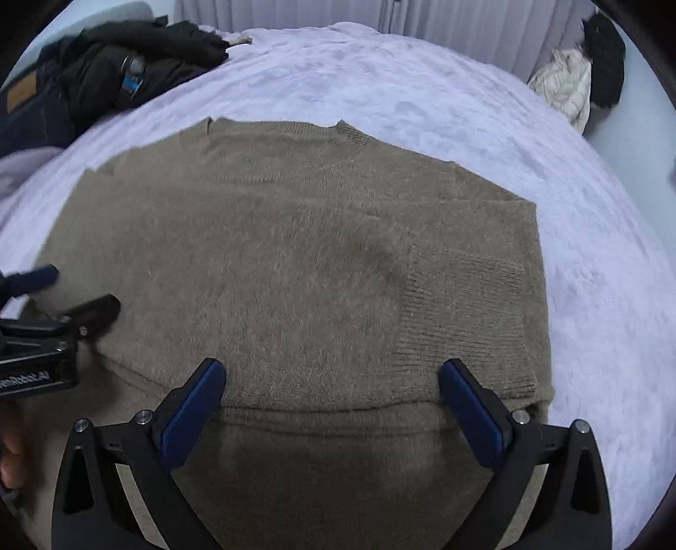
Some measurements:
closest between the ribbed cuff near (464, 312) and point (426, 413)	point (426, 413)
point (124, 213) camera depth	15.3 cm
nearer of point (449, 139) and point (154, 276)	point (154, 276)
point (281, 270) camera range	12.6 cm
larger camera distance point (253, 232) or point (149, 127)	point (149, 127)
